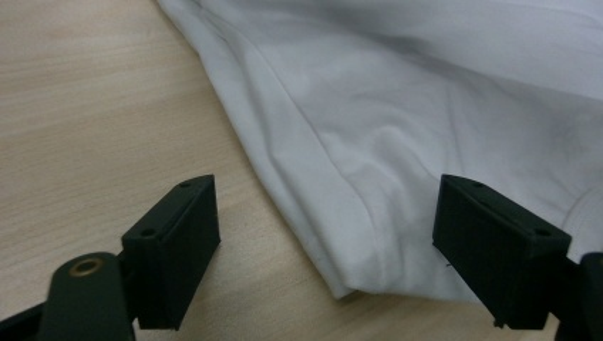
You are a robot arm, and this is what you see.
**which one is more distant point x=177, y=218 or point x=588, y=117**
Point x=588, y=117.

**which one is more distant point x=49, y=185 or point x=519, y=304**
Point x=49, y=185.

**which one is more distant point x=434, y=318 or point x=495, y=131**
Point x=495, y=131.

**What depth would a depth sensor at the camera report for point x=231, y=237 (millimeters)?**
Approximately 106 mm.

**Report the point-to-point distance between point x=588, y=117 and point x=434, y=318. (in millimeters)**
Approximately 149 mm.

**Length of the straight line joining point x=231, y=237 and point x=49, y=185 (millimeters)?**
Approximately 66 mm.

